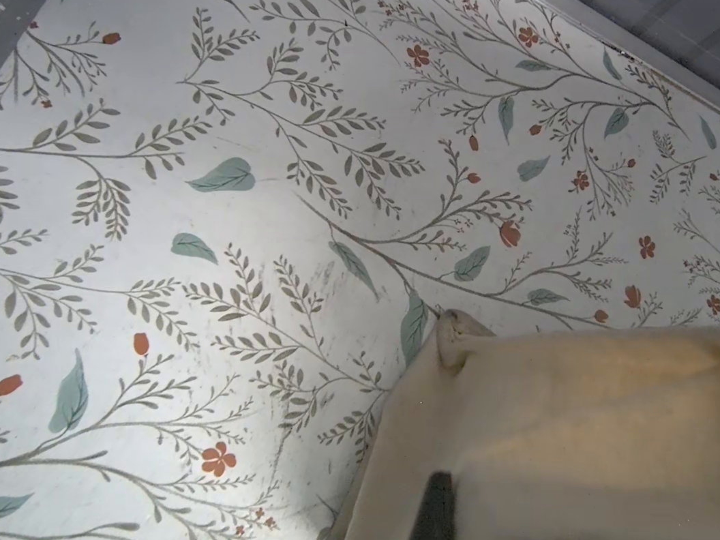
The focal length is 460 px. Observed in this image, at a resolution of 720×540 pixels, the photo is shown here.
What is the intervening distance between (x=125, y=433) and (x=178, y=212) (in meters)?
0.101

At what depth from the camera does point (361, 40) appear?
295 mm

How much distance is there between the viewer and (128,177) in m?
0.260

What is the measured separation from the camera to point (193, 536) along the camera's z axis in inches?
9.57

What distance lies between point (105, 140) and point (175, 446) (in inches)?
5.79

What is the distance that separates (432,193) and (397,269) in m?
0.052

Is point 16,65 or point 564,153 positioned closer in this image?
point 16,65

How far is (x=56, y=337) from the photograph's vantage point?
0.246m

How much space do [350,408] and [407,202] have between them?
11.7cm

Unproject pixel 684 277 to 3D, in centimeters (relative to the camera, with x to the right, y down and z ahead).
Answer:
(25.1, 0.6, 31.6)

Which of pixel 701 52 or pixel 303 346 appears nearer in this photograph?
pixel 303 346

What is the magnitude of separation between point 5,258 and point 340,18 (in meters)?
0.211

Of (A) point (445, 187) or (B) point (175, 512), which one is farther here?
(A) point (445, 187)

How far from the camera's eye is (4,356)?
242 millimetres

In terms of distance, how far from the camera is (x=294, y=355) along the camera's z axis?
0.856 ft

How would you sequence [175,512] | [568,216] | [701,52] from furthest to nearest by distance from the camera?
1. [701,52]
2. [568,216]
3. [175,512]

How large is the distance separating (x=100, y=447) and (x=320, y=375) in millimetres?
99

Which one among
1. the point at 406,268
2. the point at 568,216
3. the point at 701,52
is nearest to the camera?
the point at 406,268

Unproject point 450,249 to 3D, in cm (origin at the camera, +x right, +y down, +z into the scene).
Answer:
(5.8, -1.2, 28.4)

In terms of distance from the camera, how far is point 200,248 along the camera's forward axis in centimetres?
26.1

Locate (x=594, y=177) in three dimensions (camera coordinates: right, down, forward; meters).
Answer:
(0.175, -0.065, 0.313)

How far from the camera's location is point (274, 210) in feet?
0.884

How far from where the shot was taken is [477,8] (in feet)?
1.033
